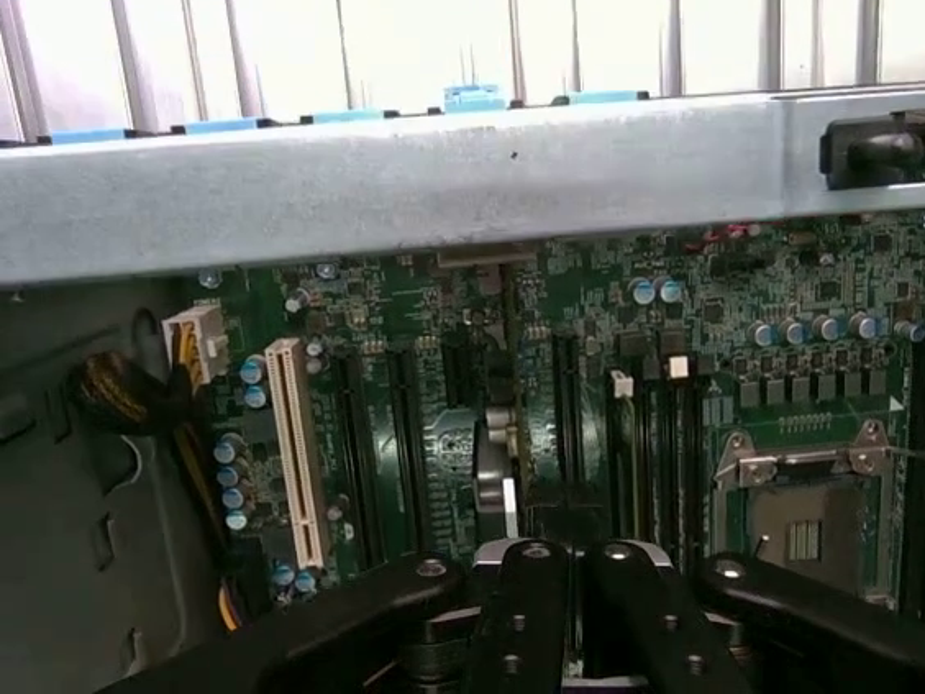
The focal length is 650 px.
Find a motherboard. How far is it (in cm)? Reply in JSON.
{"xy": [694, 391], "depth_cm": 24.9}
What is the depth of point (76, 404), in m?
0.170
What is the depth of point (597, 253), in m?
0.241
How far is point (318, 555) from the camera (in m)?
0.240
